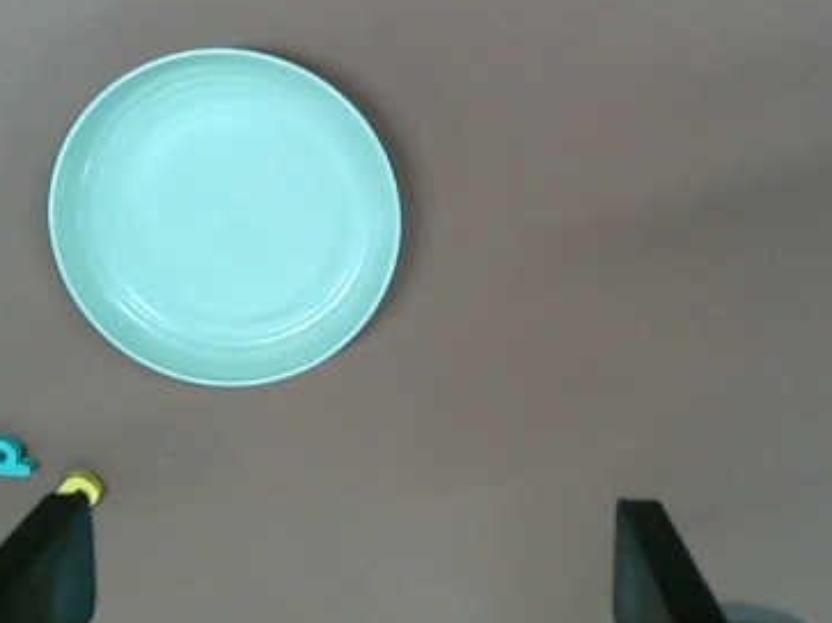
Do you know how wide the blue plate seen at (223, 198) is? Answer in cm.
Somewhere near 20.0 cm.
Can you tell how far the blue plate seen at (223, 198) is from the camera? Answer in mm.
Roughly 522 mm from the viewpoint.
